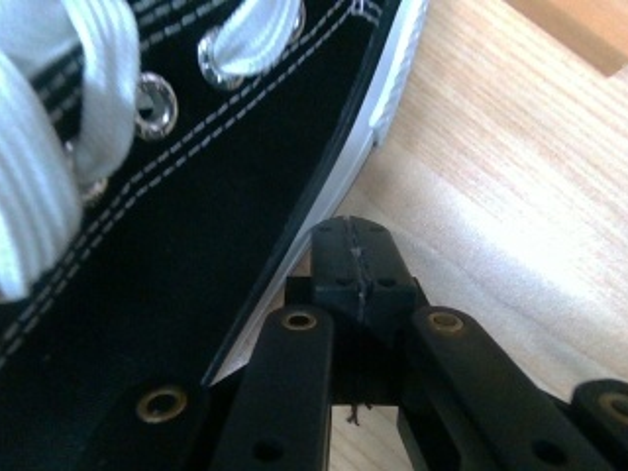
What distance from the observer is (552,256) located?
5.02 inches

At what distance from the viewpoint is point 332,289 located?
79 mm

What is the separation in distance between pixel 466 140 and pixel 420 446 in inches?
3.59

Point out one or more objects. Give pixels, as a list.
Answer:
- sneaker (132, 244)

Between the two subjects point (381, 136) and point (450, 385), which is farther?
point (381, 136)

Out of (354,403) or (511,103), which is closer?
(354,403)

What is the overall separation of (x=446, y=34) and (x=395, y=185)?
2.05 inches

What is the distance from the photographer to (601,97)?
13.5 centimetres

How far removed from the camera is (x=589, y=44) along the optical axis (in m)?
0.131

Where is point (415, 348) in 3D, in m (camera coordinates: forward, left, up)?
(0.071, -0.017, -0.019)

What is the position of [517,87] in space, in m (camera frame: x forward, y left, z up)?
(0.134, -0.063, 0.046)

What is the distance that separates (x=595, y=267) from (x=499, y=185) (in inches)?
1.47

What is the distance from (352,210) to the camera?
0.125m

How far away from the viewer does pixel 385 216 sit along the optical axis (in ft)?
0.412

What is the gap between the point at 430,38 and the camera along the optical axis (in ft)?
0.439

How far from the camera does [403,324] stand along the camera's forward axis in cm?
8.1

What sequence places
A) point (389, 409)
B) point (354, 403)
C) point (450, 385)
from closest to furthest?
point (450, 385), point (354, 403), point (389, 409)

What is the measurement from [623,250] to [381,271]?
92 mm
